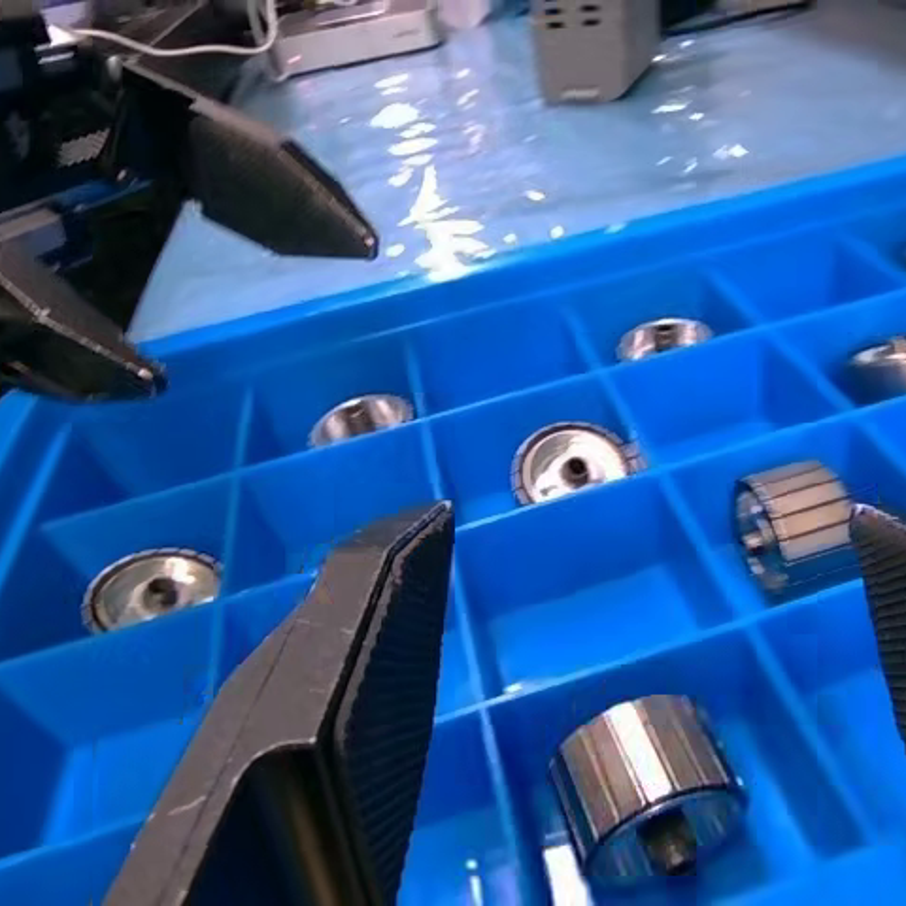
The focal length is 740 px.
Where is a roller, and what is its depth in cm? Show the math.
Position in the image: (642, 778)
Opposite edges: (564, 818), (727, 763)
Size in the image = √((727 − 564)² + (818 − 763)²) = 172 px
Actual size ≈ 3.1 cm
Depth = focal length × actual size / size in the image = 740 × 3.1 / 172 = 13.3 cm
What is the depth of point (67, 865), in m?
0.126
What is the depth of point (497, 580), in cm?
18.5
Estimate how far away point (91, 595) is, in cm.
18.0
